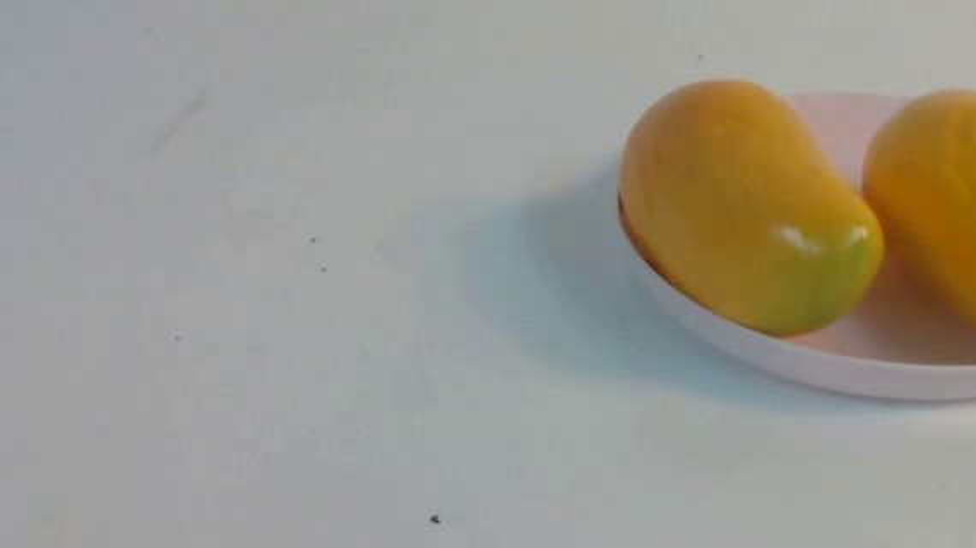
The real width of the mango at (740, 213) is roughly 6.0 cm.
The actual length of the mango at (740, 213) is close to 9.2 cm.
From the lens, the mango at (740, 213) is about 29.9 cm away.
